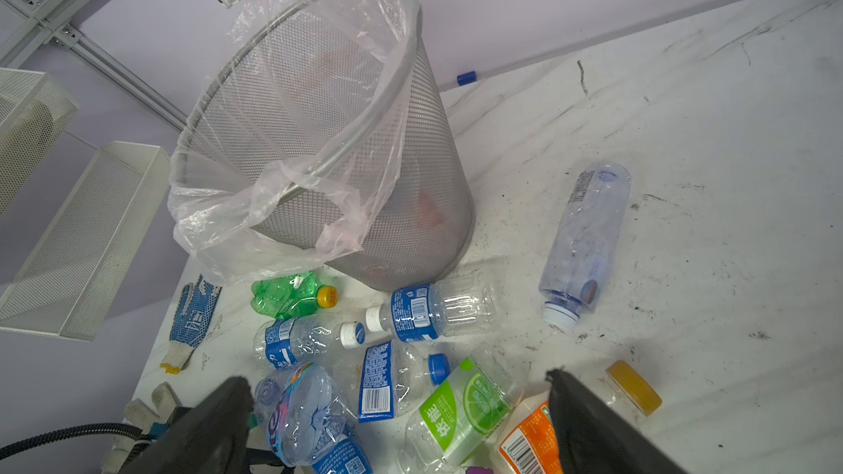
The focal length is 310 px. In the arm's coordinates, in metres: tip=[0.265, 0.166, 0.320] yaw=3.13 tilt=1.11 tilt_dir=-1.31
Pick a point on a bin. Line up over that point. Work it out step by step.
Bin: pixel (413, 206)
Spot straight below the gripper: (527, 414)
Error right in the picture ≈ -0.047 m
Error up in the picture ≈ 0.154 m
Picture right, in the arm's axes = (cos(yaw), sin(yaw)) = (cos(3.13), sin(3.13)) = (-1.000, 0.012)
Picture up, in the arm's axes = (-sin(yaw), cos(yaw)) = (-0.012, -1.000)
Move = error right × picture right + error up × picture up = -0.047 × (-1.000, 0.012) + 0.154 × (-0.012, -1.000) = (0.045, -0.155) m
Goal = tip + move = (0.265, 0.166) + (0.045, -0.155) = (0.310, 0.011) m
Distance to move = √(0.045² + (-0.155)²) = 0.161 m
Lined up before the move (within 0.02 m)? 0.161 ≥ 0.02, so no
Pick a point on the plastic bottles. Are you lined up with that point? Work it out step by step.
Plastic bottles: pixel (436, 310)
Spot straight below the gripper: (527, 414)
Error right in the picture ≈ -0.070 m
Error up in the picture ≈ 0.093 m
Picture right, in the arm's axes = (cos(yaw), sin(yaw)) = (cos(3.13), sin(3.13)) = (-1.000, 0.012)
Picture up, in the arm's axes = (-sin(yaw), cos(yaw)) = (-0.012, -1.000)
Move = error right × picture right + error up × picture up = -0.070 × (-1.000, 0.012) + 0.093 × (-0.012, -1.000) = (0.069, -0.094) m
Goal = tip + move = (0.265, 0.166) + (0.069, -0.094) = (0.334, 0.072) m
Distance to move = √(0.069² + (-0.094)²) = 0.117 m
Lined up (within 0.02 m)? 0.117 ≥ 0.02, so no
